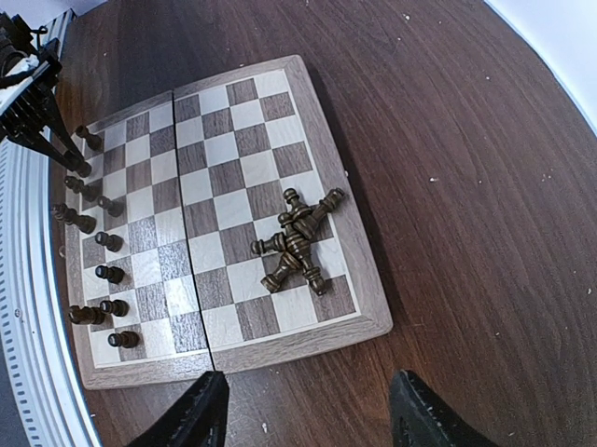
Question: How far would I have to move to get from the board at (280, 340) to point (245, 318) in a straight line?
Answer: About 32 millimetres

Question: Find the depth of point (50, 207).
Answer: About 303 millimetres

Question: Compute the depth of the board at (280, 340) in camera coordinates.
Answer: About 228 millimetres

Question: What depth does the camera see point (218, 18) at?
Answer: About 376 millimetres

